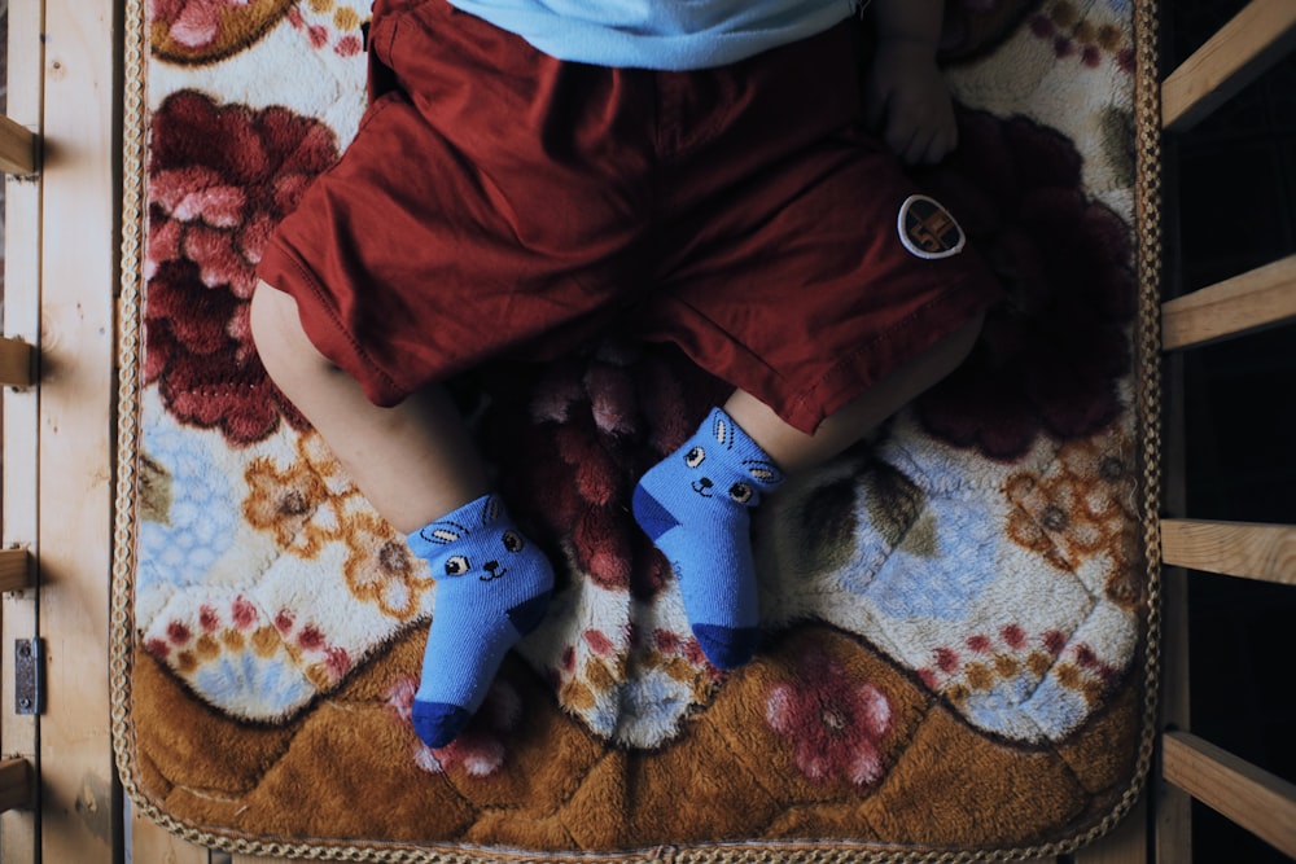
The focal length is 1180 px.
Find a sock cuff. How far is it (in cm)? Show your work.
Location: (458, 526)
Opposite edges: (410, 549), (503, 504)
Span in the image = √((503 - 410)² + (549 - 504)²) = 103 px
Physical span ≈ 4.8 cm
Distance from the camera = focal length × physical span / span in the image = 1180 × 4.8 / 103 = 55.0 cm
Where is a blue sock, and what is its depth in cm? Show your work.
Location: (710, 530)
Opposite edges: (710, 413), (723, 667)
Span in the image = √((723 - 710)² + (667 - 413)²) = 254 px
Physical span ≈ 12.0 cm
Distance from the camera = focal length × physical span / span in the image = 1180 × 12.0 / 254 = 55.7 cm
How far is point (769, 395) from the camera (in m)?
0.519
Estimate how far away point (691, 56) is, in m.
0.480
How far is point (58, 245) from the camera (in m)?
0.597
